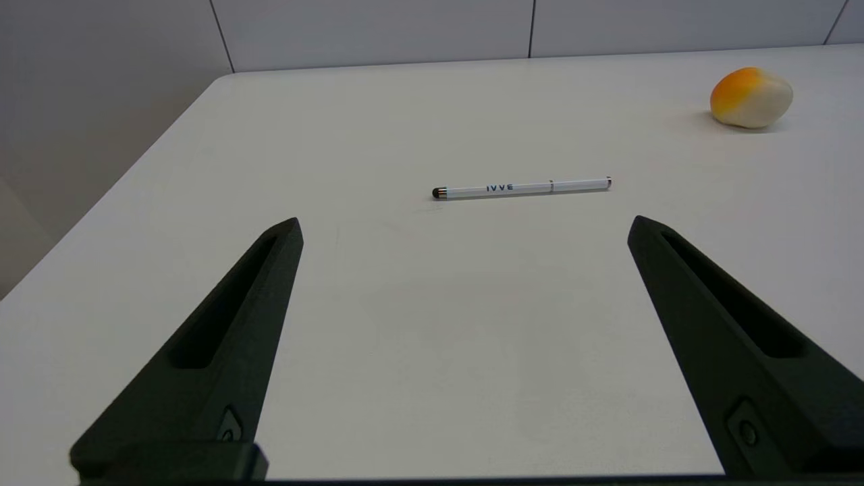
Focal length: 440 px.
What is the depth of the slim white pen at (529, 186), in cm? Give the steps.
Actual span ≈ 14.1 cm
Edge pixels: (432, 193), (611, 182)
Span in the image = sqrt((611 - 432)^2 + (193 - 182)^2) = 179 px
Distance = focal length * actual span / span in the image = 440 * 14.1 / 179 = 34.7 cm
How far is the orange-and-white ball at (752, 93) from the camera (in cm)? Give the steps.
Actual span ≈ 5.4 cm
Edge pixels: (746, 127), (757, 68)
Span in the image = sqrt((757 - 746)^2 + (127 - 68)^2) = 60 px
Distance = focal length * actual span / span in the image = 440 * 5.4 / 60 = 39.6 cm
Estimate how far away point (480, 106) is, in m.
0.479
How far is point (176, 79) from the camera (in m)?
0.590
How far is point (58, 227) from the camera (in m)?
0.738
